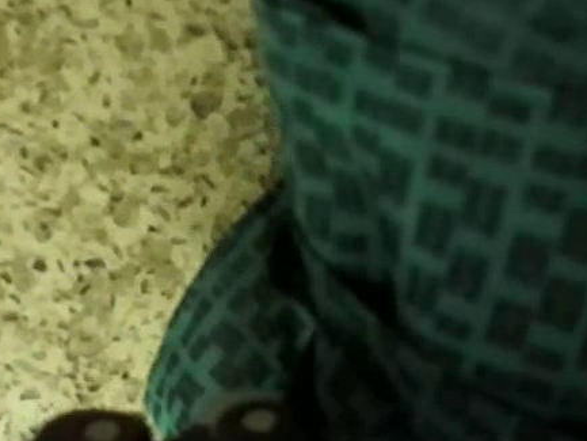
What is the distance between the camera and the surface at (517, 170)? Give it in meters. 0.119
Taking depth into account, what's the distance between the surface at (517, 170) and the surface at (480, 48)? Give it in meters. 0.015
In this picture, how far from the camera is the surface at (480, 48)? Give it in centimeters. 11.8
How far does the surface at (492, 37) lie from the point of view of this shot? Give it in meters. 0.118
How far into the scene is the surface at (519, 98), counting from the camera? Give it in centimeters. 11.8
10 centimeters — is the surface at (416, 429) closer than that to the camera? No.
